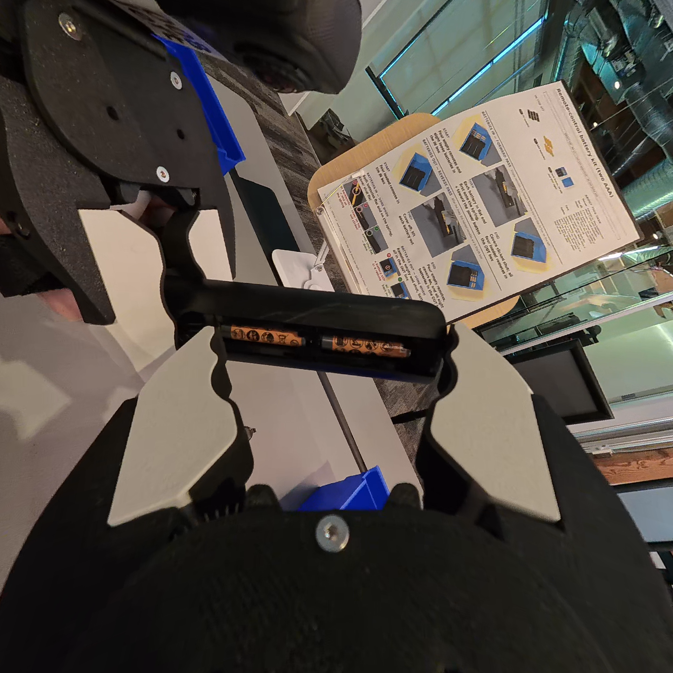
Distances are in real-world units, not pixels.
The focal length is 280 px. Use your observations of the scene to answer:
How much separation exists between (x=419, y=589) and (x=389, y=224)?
0.462m

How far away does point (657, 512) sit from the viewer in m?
0.605

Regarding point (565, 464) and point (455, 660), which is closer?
point (455, 660)

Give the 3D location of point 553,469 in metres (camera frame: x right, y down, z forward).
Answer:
(0.050, 0.030, 0.065)

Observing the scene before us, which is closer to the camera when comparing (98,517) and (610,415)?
(98,517)

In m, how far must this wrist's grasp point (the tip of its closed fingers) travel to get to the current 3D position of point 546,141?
0.521

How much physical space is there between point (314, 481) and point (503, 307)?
14.90 inches

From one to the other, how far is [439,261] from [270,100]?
10.592 ft

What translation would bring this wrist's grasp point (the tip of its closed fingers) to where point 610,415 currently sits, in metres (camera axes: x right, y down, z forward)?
(0.717, 0.213, 0.592)

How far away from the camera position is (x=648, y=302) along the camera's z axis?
2834mm

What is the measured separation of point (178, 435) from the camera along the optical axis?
0.239ft

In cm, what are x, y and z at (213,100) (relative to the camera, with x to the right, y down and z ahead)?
(-18.2, -34.9, 41.8)

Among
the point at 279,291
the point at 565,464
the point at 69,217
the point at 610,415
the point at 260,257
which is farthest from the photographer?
the point at 610,415

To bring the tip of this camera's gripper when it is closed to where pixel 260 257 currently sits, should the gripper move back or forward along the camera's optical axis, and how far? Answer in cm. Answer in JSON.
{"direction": "forward", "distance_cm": 37.0}

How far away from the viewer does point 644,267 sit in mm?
3457

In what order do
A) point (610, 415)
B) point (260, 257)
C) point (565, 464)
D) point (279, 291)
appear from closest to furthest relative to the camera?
point (565, 464), point (279, 291), point (260, 257), point (610, 415)

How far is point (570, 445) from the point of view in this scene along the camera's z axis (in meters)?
0.070

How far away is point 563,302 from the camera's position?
13.751ft

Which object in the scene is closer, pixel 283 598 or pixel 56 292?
pixel 283 598

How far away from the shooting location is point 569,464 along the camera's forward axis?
0.066m

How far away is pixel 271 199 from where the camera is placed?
2.027 ft

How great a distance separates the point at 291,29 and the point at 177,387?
0.102 meters

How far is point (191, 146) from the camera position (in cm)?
13.1

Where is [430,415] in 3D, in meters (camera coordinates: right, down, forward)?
(0.026, 0.022, 0.078)

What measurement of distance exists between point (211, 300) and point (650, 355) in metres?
4.708

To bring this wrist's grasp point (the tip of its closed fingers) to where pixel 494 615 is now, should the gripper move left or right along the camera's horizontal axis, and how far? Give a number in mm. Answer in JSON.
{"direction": "right", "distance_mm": 24}

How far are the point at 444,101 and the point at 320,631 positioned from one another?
19.765 feet
